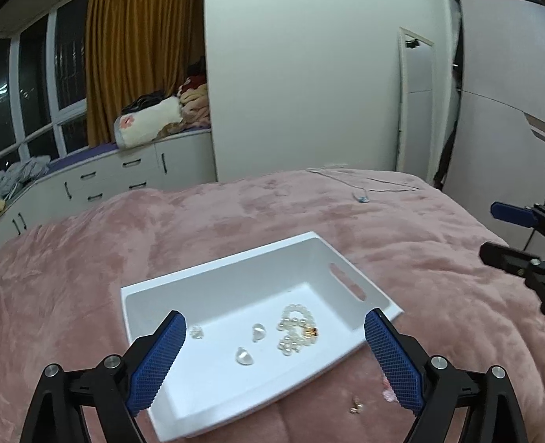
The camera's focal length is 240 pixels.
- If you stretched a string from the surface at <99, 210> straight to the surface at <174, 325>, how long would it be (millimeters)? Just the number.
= 618
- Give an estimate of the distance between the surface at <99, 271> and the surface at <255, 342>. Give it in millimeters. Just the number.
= 299
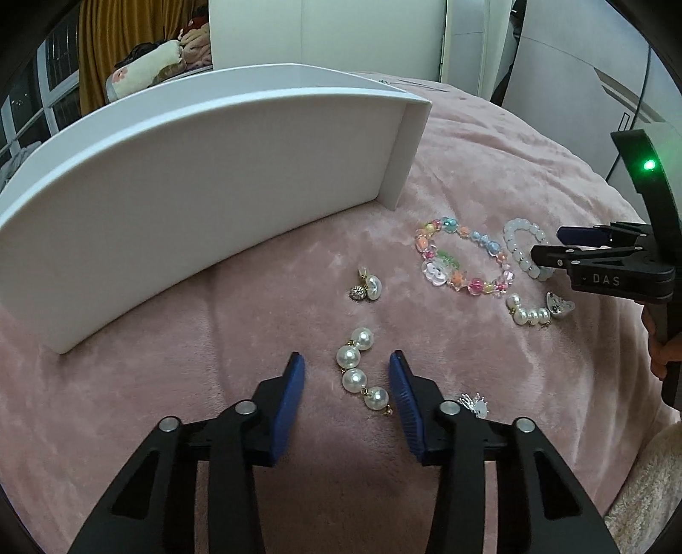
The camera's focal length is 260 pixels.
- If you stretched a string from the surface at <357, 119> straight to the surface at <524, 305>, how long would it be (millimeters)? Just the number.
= 165
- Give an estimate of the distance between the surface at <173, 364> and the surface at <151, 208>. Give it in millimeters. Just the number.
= 77
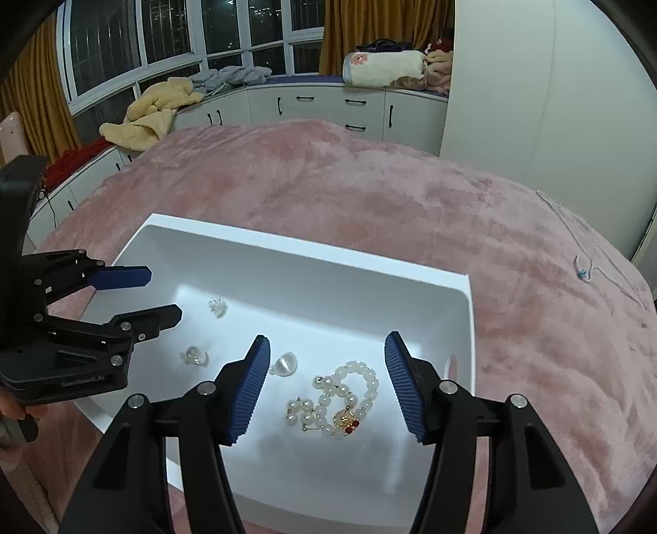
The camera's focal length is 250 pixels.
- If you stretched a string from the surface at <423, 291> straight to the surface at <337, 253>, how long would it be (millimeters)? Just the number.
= 68
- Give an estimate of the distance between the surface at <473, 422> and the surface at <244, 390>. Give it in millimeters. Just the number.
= 76
